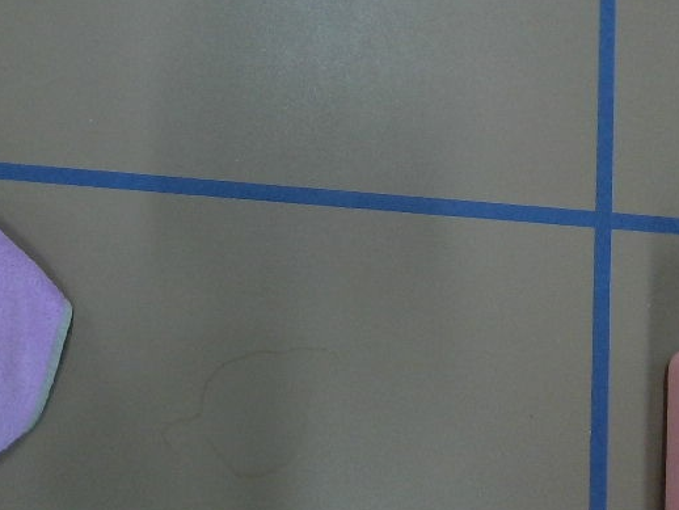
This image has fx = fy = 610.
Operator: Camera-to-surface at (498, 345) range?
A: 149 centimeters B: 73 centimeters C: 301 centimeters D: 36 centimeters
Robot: D
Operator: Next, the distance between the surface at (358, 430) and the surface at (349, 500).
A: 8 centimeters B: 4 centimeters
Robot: B
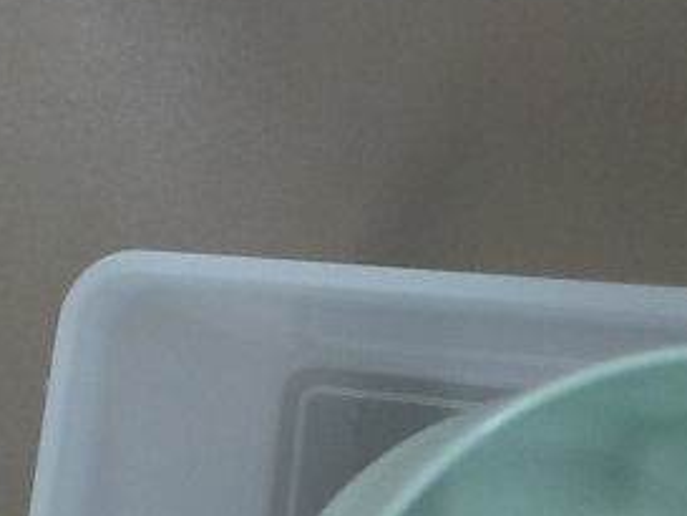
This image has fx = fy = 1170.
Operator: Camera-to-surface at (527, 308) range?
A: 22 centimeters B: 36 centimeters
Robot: A
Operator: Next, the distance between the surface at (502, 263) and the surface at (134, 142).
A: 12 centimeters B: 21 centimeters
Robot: A
